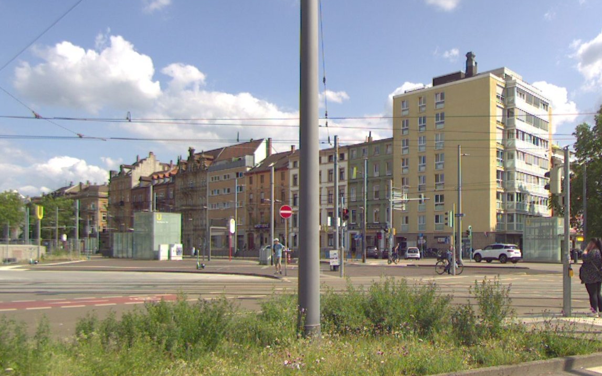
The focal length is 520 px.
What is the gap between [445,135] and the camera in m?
69.3

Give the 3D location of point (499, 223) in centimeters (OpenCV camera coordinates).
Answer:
(2658, 450, 6663)

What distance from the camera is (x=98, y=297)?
13551 millimetres

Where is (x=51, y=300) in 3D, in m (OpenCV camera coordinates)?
(-5.97, 2.63, 13.03)

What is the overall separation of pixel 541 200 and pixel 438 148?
58.7 ft

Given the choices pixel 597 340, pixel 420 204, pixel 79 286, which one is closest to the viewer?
pixel 597 340

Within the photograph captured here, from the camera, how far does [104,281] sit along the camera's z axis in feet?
62.3

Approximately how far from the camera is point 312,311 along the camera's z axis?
6578mm

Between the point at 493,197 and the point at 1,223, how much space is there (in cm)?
5292

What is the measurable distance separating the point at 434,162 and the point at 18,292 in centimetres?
6182

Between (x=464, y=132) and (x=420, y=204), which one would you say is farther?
(x=420, y=204)

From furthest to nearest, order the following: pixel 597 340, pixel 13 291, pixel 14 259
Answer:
pixel 14 259, pixel 13 291, pixel 597 340

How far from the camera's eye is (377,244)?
252 feet

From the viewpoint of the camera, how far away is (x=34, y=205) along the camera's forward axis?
147 feet

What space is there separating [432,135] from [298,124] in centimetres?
6710

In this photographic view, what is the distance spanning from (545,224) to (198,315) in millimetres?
47359

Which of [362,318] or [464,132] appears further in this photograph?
[464,132]

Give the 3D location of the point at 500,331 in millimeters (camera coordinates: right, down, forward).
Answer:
(2931, 2023, 7194)

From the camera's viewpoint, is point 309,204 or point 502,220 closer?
point 309,204

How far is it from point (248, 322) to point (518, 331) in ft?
12.8

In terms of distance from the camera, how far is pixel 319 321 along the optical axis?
7.39m

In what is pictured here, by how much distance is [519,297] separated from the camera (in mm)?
13263

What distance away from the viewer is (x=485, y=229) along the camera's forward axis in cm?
6377
